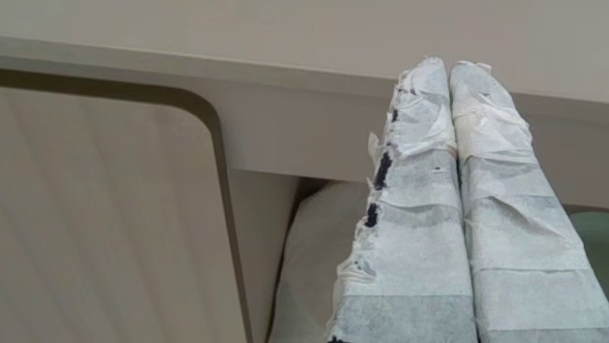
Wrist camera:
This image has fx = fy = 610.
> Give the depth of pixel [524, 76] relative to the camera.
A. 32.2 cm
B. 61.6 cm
A. 32.2 cm
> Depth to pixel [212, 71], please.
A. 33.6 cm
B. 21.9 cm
A. 33.6 cm
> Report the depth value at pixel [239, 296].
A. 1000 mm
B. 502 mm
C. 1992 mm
B. 502 mm
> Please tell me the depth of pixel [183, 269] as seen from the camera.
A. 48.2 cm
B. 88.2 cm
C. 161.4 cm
A. 48.2 cm
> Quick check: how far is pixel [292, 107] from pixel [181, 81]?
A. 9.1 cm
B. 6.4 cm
B. 6.4 cm
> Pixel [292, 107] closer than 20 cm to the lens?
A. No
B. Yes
A. No
